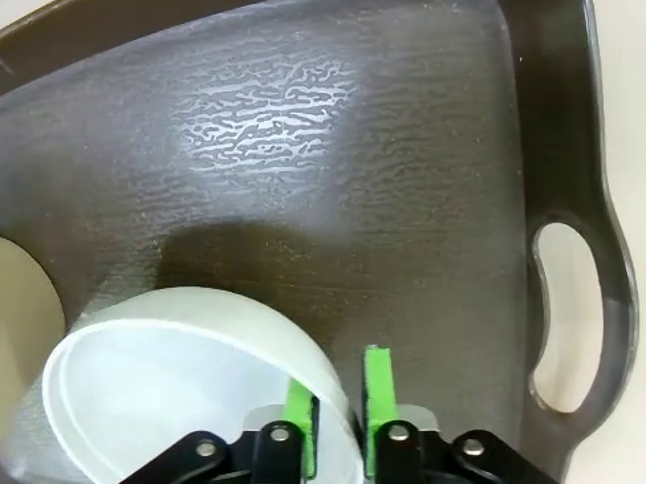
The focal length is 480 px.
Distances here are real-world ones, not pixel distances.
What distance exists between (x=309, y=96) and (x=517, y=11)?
0.07 metres

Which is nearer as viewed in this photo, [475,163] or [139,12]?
[139,12]

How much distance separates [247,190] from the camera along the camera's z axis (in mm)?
162

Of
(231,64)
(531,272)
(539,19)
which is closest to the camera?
(539,19)

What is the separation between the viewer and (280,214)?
0.543ft

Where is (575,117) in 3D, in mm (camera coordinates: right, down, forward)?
(73, -36, 124)

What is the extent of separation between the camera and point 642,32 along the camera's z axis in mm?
127

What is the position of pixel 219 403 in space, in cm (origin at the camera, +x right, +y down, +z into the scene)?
(-4.0, 6.2, 17.7)

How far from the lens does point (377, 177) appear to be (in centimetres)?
15.7

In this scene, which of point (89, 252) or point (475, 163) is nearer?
point (475, 163)

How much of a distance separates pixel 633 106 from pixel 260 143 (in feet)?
0.42

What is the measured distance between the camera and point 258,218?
0.17 metres

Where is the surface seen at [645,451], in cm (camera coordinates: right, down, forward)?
(18.2, 11.8, 21.2)

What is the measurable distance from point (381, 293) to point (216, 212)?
0.07m

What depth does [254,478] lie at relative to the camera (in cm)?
8.9

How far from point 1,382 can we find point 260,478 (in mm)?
130

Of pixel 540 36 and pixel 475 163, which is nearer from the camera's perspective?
pixel 540 36

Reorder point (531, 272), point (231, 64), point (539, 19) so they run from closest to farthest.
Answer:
point (539, 19)
point (231, 64)
point (531, 272)

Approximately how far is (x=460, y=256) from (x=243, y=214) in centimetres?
7.8

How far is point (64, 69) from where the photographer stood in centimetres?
14.7

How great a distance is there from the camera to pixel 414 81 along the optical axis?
14.3cm

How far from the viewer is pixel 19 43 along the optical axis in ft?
0.42

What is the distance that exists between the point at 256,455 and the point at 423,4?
0.428 ft
